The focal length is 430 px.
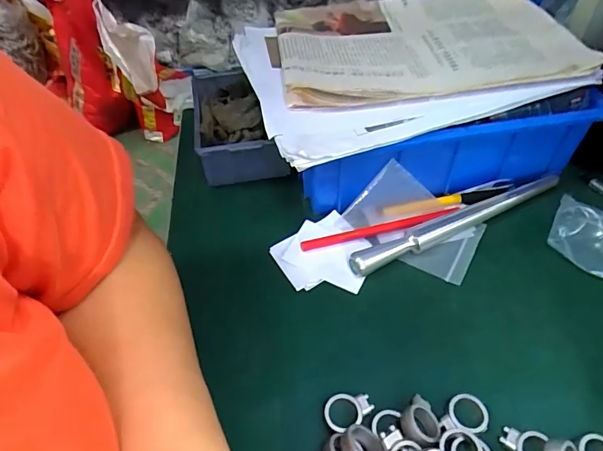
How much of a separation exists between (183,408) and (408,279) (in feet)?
0.73

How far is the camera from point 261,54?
0.45 m

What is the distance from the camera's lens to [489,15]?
45.0 cm

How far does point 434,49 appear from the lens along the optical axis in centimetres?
42.0

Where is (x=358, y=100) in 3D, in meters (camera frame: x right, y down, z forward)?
(0.052, -0.114, 0.388)

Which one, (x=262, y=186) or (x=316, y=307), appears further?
(x=262, y=186)

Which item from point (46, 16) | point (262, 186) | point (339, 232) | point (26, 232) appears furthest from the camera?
point (46, 16)

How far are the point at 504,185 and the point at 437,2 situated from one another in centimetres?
23.3

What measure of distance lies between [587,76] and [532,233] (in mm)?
145

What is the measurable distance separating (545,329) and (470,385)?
0.275 ft

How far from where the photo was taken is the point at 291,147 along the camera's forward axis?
35.0cm

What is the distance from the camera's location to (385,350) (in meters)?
0.33

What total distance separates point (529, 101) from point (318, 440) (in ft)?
1.08

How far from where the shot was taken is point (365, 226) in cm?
40.4

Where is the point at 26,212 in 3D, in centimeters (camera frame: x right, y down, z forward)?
(-11.4, -0.5, 17.7)

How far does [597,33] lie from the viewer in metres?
0.43

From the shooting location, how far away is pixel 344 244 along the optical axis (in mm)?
394

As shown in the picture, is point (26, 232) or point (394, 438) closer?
point (26, 232)

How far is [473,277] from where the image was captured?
14.71 inches

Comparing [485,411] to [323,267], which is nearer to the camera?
[485,411]

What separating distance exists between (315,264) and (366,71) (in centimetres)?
18.7

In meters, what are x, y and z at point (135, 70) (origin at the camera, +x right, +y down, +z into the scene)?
(-0.740, -0.692, 1.912)

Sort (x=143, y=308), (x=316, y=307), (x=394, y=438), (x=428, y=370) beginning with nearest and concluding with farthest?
1. (x=143, y=308)
2. (x=394, y=438)
3. (x=428, y=370)
4. (x=316, y=307)
